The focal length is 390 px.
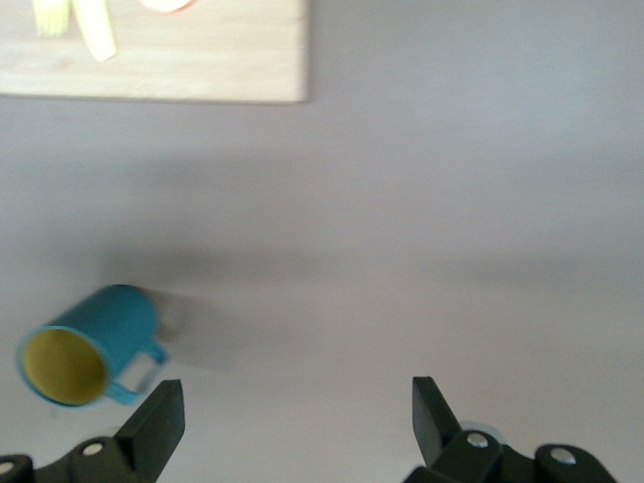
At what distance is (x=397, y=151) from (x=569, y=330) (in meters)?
0.26

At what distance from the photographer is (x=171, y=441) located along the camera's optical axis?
5.40 inches

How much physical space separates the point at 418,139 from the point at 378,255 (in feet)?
0.38

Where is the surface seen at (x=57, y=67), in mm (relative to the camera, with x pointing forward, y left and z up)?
(347, 240, 158)

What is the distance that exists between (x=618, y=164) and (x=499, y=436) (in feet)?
1.03

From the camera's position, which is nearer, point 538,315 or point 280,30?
point 280,30

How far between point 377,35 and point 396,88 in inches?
1.84

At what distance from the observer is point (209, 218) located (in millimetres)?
389

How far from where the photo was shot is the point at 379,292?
402 millimetres

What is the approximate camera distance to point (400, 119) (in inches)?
13.93

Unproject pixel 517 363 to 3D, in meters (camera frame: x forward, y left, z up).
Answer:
(0.417, -0.208, -0.130)

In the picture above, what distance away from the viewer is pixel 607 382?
0.42m

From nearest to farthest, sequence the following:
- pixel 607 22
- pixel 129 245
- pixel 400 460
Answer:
pixel 607 22
pixel 129 245
pixel 400 460

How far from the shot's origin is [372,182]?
37.1cm

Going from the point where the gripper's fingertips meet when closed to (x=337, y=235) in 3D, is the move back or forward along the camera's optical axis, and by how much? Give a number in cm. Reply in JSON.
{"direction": "forward", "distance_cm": 22.3}

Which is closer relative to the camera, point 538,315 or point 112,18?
point 112,18

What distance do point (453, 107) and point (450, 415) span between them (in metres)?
0.30

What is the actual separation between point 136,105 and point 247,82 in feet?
0.36

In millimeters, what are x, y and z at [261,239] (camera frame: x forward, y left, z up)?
(392, 64, 3)

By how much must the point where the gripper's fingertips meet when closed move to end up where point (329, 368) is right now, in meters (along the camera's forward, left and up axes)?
(0.266, -0.016, -0.079)

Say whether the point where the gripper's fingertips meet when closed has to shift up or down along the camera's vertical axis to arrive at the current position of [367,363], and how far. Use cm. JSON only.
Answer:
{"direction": "down", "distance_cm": 7.2}

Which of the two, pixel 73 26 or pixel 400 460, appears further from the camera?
pixel 400 460

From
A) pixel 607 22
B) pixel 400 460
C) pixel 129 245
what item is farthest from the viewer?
pixel 400 460

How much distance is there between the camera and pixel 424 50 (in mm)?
338

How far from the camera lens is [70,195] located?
1.267ft

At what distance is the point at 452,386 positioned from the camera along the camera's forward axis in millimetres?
428

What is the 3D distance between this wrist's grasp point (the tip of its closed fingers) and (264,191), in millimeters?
246
